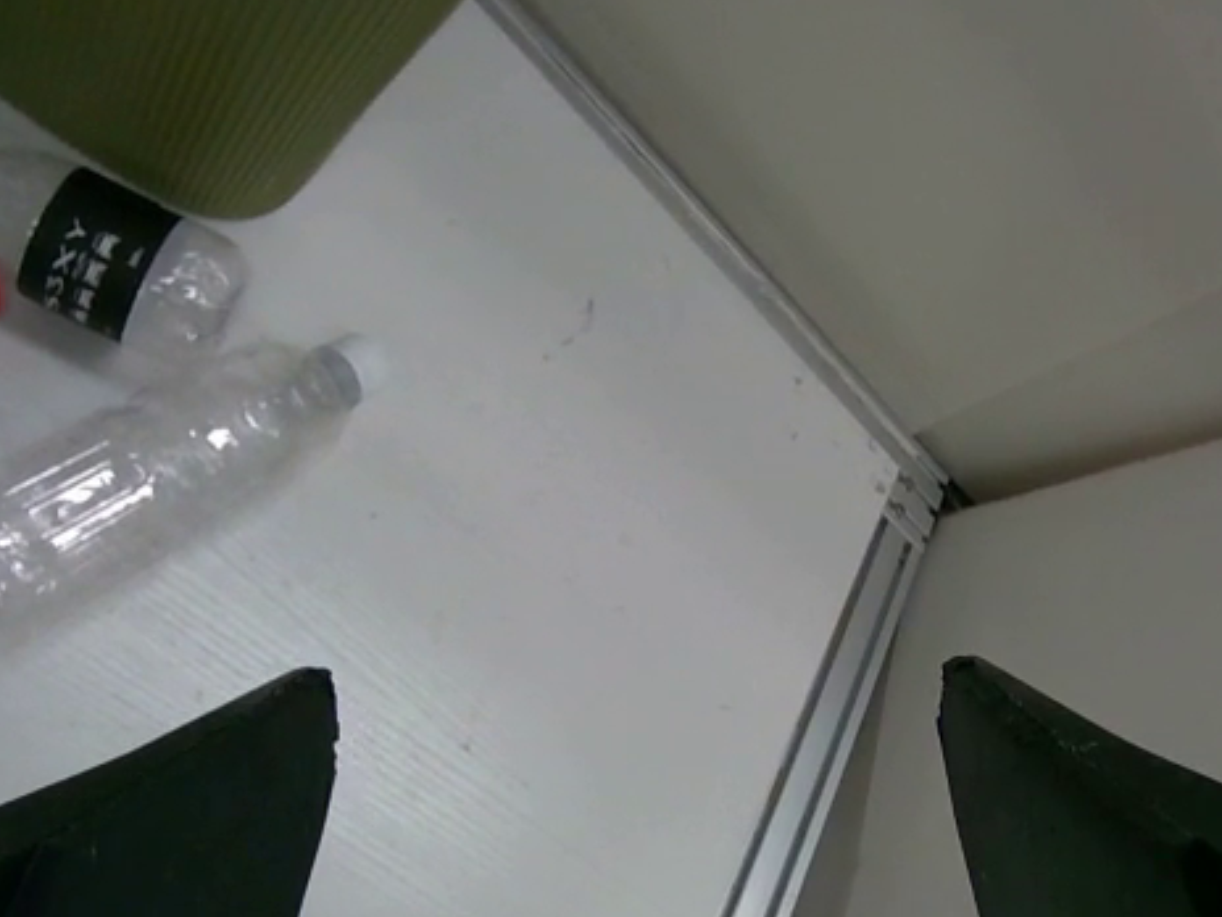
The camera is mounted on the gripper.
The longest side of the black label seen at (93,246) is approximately 5.8 cm.
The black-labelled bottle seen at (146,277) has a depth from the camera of 42.0 cm.
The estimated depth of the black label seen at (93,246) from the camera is 40.9 cm.
